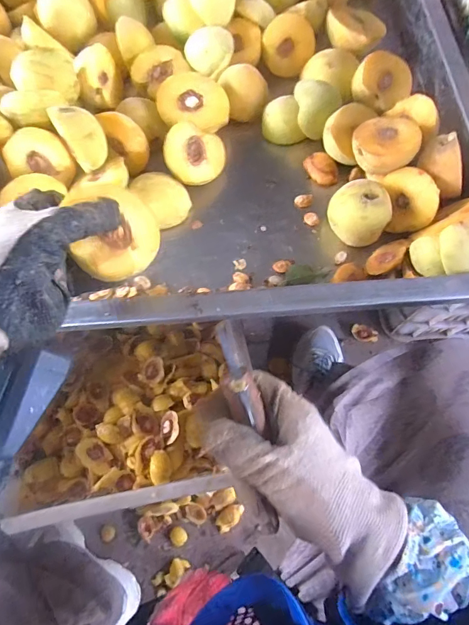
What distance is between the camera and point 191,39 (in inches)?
19.25

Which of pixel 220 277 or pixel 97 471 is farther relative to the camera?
pixel 97 471

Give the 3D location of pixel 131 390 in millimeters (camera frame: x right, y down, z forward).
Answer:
(-144, 109, 569)

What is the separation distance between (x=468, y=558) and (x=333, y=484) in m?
0.087

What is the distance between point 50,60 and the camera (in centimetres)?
42.4

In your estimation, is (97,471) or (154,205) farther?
(97,471)

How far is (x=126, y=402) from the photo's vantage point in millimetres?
553

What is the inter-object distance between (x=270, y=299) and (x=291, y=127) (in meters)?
0.233

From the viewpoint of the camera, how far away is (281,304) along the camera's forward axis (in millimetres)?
356

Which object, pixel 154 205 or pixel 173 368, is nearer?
pixel 154 205

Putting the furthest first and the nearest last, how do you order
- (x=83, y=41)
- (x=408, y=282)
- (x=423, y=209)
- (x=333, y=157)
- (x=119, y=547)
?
(x=119, y=547), (x=83, y=41), (x=333, y=157), (x=423, y=209), (x=408, y=282)

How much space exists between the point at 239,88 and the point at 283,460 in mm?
416

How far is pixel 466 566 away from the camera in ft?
0.774

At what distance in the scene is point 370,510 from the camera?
0.247 m

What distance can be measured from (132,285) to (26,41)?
0.330 metres

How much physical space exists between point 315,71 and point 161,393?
1.488 ft

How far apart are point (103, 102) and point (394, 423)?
47.7cm

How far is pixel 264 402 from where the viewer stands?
0.270 meters

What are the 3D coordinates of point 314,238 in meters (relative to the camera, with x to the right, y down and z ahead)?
(0.087, -0.080, 0.441)

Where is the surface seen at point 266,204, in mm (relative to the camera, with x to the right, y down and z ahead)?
(36, -120, 450)

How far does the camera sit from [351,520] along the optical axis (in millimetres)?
242

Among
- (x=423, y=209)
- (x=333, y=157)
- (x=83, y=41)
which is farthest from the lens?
(x=83, y=41)

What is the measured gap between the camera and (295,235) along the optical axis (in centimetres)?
44.0
